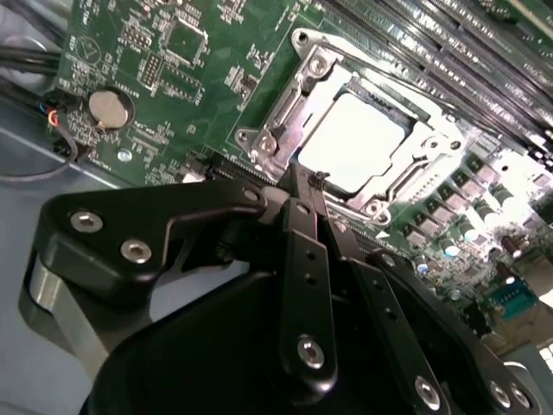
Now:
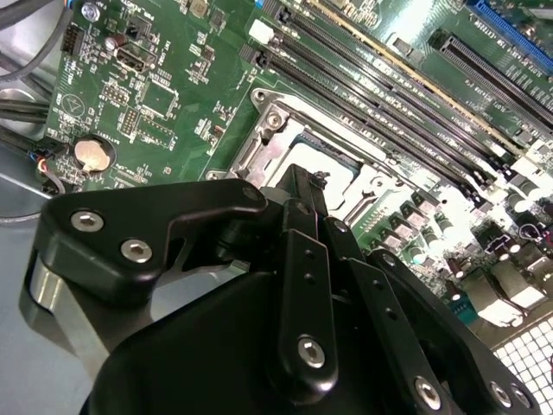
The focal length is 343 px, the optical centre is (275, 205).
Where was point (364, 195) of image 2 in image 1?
[414, 159]
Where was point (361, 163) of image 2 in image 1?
[414, 120]
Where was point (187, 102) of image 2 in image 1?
[217, 46]
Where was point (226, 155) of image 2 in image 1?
[259, 110]
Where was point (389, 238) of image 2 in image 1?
[438, 210]
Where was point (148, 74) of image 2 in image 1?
[174, 11]
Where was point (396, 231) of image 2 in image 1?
[447, 202]
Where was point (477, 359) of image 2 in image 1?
on the gripper
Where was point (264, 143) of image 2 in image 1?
[305, 95]
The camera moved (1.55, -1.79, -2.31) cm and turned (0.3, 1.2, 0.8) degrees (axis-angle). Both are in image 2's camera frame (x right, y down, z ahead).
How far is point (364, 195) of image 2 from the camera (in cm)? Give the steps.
In image 1: (414, 159)
Lens distortion: small
Corrected for the turn = (414, 159) rotated by (-0.3, -1.2, -0.8) degrees = (405, 159)
Shift in x = 405 - 364 = 41 px
Pixels from centre = 405 - 275 = 130 px
Depth = (focal length * move right - pixels from centre * move ahead) / shift = (343 * 1.55 - 130 * (-2.31)) / 41 = (531.65 - (-300.3)) / 41 = 831.95 / 41 = 20.3 cm
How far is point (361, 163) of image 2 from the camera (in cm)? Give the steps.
In image 1: (414, 120)
Lens distortion: small
Corrected for the turn = (414, 120) rotated by (-0.3, -1.2, -0.8) degrees = (404, 121)
Shift in x = 404 - 361 = 43 px
Pixels from centre = 404 - 275 = 129 px
Depth = (focal length * move right - pixels from centre * move ahead) / shift = (343 * 1.55 - 129 * (-2.31)) / 43 = (531.65 - (-297.99)) / 43 = 829.64 / 43 = 19.3 cm
